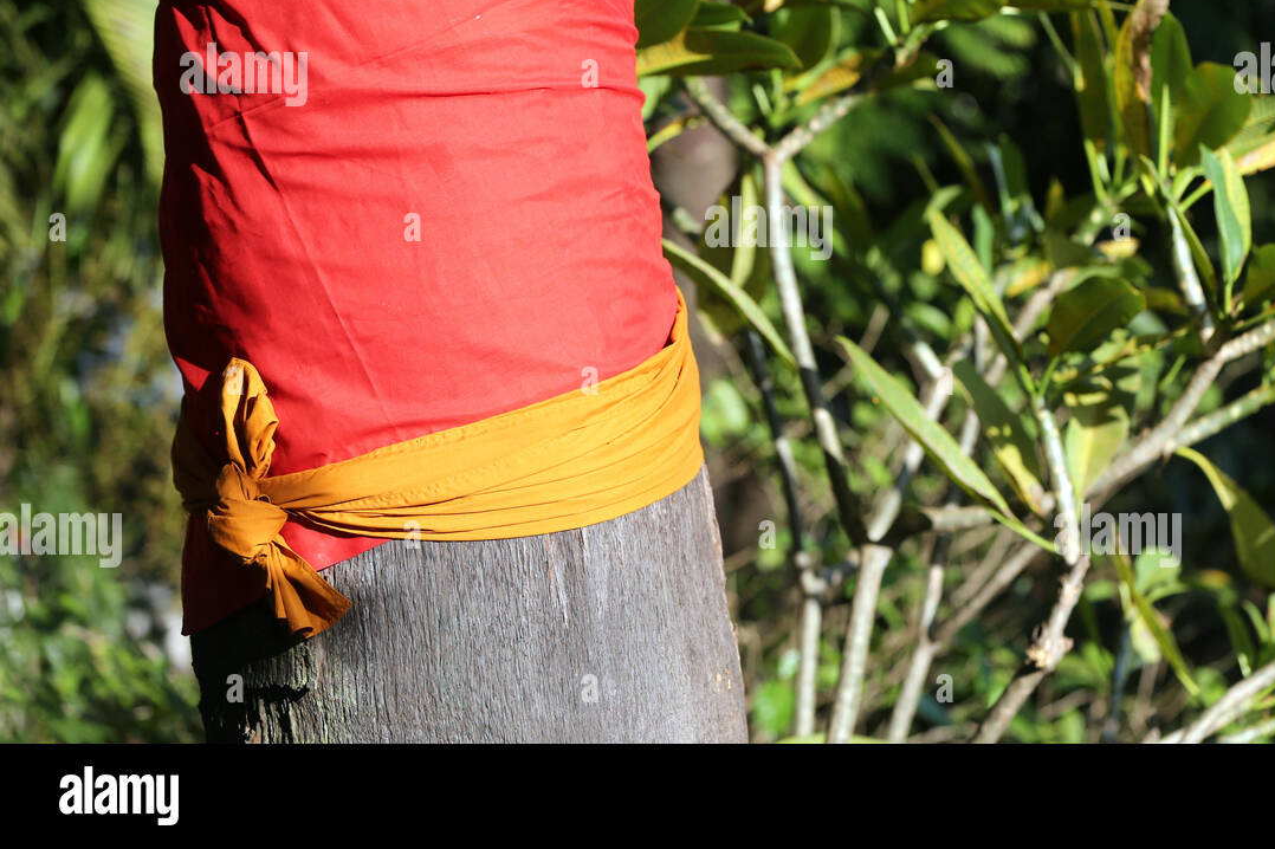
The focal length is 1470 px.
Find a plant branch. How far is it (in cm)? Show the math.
Pixel: (806, 352)
Edge pixels: (767, 159), (855, 543)
Size in the image = √((855 − 767)² + (543 − 159)²) = 394 px
Actual size ≈ 31.3 cm
Depth = focal length × actual size ÷ size in the image = 1470 × 31.3 ÷ 394 = 116.8 cm
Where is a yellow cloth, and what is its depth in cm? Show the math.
Pixel: (447, 471)
Edge pixels: (189, 507), (697, 429)
Size in the image = √((697 − 189)² + (507 − 429)²) = 514 px
Actual size ≈ 28.1 cm
Depth = focal length × actual size ÷ size in the image = 1470 × 28.1 ÷ 514 = 80.4 cm
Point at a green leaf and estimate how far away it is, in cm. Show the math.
Pixel: (926, 429)
Edge pixels: (839, 338), (1016, 525)
Size in the image = √((1016 − 839)² + (525 − 338)²) = 257 px
Actual size ≈ 17.8 cm
Depth = focal length × actual size ÷ size in the image = 1470 × 17.8 ÷ 257 = 101.8 cm
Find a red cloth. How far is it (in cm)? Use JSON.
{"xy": [395, 147], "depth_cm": 79.6}
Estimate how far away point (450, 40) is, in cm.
79.9
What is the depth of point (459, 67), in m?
0.80
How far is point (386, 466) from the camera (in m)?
0.79
